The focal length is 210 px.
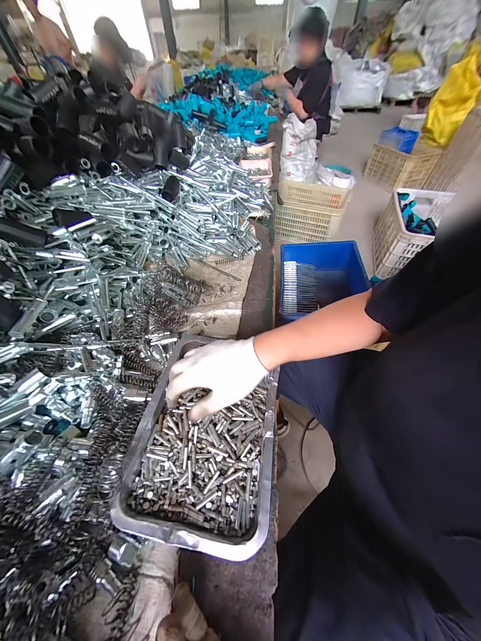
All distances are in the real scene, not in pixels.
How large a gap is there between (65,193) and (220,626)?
0.736 metres

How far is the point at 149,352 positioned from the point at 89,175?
1.549 ft

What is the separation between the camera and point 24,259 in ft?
1.284

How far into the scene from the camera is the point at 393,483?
0.231 metres

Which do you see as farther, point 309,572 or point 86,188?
point 86,188

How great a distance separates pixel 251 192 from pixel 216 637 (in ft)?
3.040

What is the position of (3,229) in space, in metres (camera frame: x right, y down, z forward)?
(-0.401, -0.154, 0.353)

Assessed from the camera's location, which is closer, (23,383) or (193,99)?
(23,383)

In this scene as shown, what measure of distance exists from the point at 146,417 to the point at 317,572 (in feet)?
1.104

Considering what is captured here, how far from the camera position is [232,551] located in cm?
21.7

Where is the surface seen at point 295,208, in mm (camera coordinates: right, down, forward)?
(394, -798, 1483)

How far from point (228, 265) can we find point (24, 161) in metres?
0.459

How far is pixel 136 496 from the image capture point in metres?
0.250

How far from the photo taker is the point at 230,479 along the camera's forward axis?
0.843 ft

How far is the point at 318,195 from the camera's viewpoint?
5.606 feet

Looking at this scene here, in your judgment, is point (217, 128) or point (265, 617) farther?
point (217, 128)

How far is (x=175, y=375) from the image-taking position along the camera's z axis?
0.941ft

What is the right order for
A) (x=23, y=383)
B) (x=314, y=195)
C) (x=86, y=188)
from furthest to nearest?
(x=314, y=195) → (x=86, y=188) → (x=23, y=383)

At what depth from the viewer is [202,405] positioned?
0.268 metres

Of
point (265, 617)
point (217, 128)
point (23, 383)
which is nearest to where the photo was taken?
point (265, 617)

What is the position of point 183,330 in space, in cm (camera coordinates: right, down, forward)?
(-11.4, 2.1, 41.9)

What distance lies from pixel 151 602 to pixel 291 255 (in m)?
0.926

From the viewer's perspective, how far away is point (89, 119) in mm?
496
